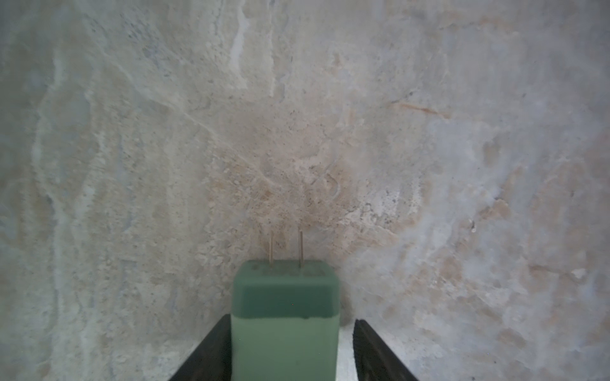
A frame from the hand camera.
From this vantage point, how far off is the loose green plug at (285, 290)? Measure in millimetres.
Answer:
77 millimetres
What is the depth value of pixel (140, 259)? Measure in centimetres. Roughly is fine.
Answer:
10 centimetres
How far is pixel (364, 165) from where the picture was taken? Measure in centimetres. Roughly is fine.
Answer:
10 centimetres
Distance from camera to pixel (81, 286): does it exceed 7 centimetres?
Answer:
yes
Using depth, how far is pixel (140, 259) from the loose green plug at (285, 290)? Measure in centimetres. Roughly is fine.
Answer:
7 centimetres
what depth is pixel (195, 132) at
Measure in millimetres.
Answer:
97 millimetres
